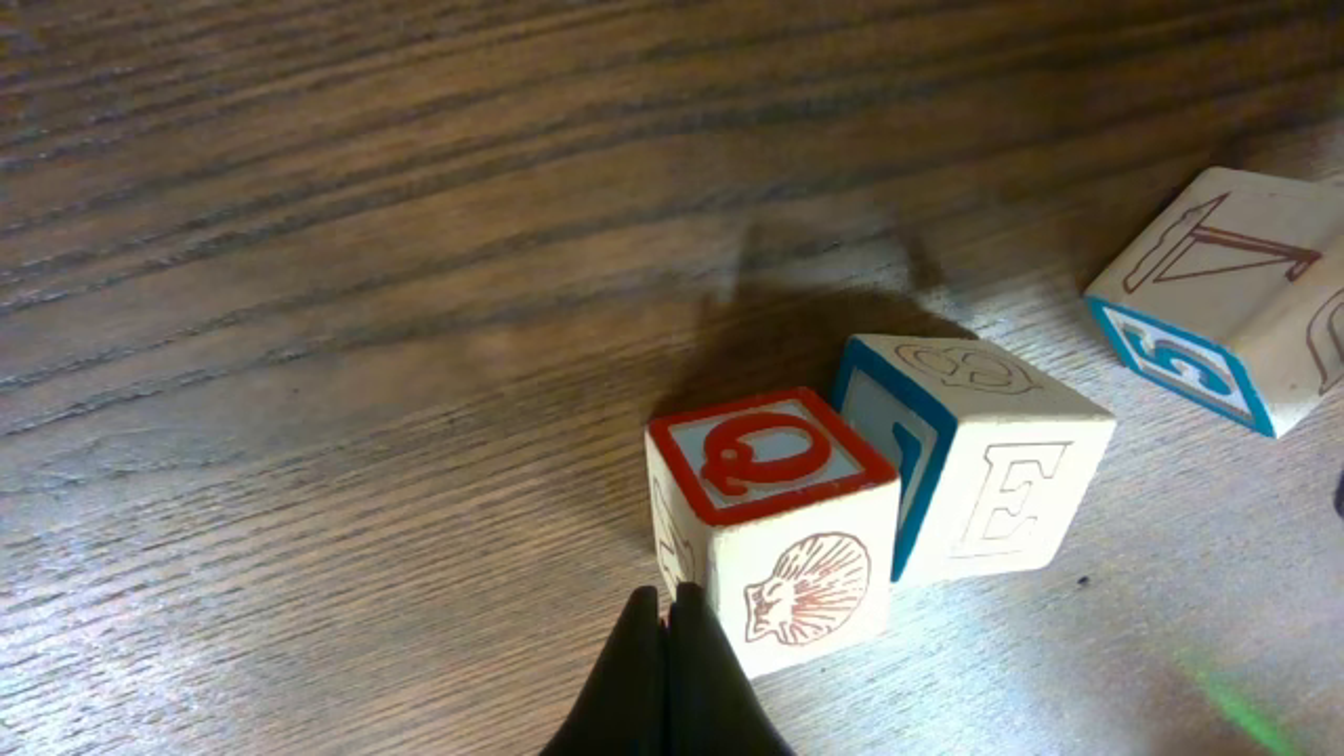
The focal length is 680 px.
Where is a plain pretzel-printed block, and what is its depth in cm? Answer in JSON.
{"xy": [771, 486], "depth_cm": 9.6}
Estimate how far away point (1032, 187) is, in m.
0.116
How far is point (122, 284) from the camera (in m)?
0.083
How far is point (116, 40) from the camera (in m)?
0.073
